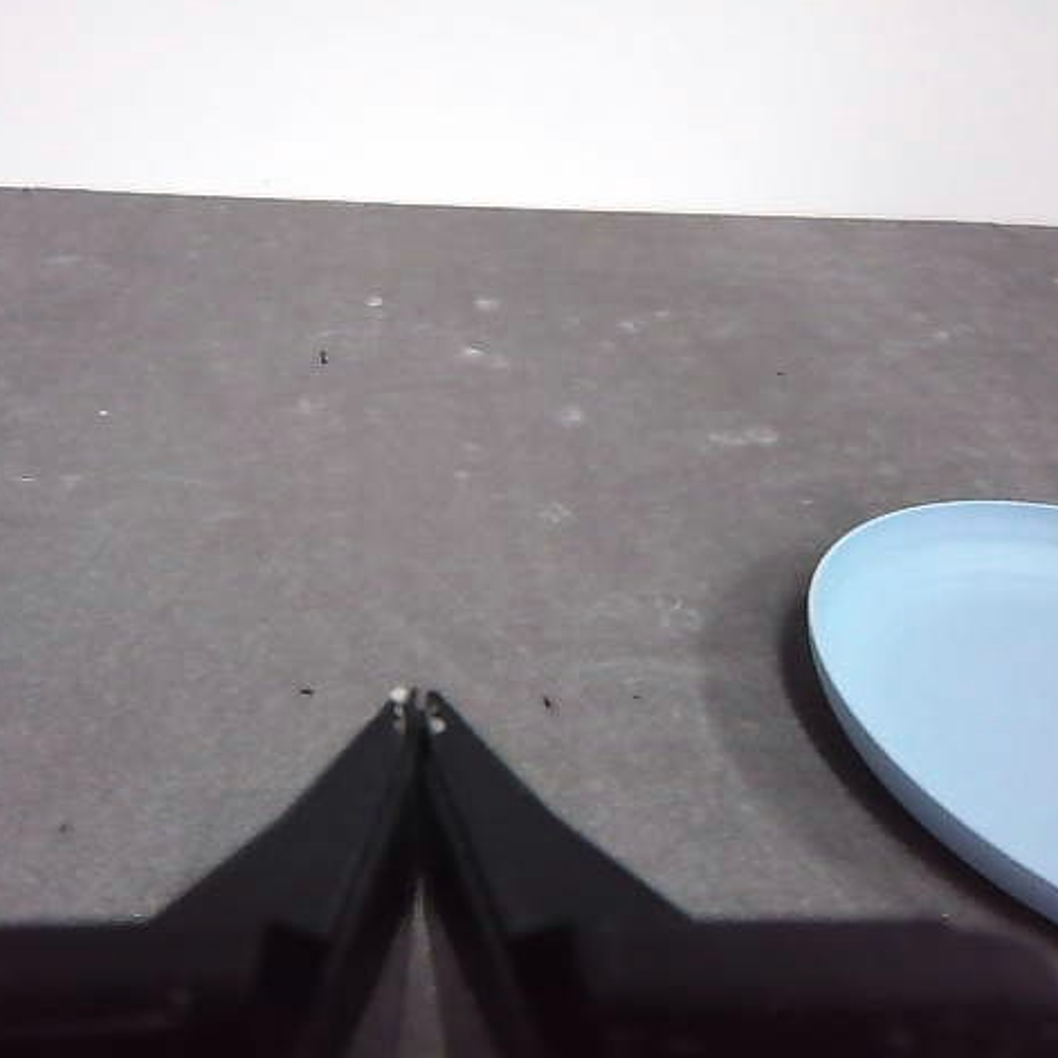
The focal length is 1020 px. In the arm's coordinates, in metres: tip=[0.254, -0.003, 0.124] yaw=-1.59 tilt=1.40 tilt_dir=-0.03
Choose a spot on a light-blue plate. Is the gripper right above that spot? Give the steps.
Light-blue plate: at (962, 618)
Going straight down, the gripper lands: below the picture
Offset right in the picture ≈ 0.192 m
Offset up in the picture ≈ 0.186 m
Picture right, in the arm's axes = (cos(yaw), sin(yaw)) = (cos(-1.59), sin(-1.59)) = (-0.019, -1.000)
Picture up, in the arm's axes = (-sin(yaw), cos(yaw)) = (1.000, -0.019)
Move = offset right * picture right + offset up * picture up = 0.192 * (-0.019, -1.000) + 0.186 * (1.000, -0.019) = (0.182, -0.196) m
Goal = tip + move = (0.254, -0.003) + (0.182, -0.196) = (0.436, -0.199) m
Distance to move = sqrt(0.182^2 + (-0.196)^2) = 0.267 m
Lined up (within 0.02 m)? 0.267 >= 0.02, so no
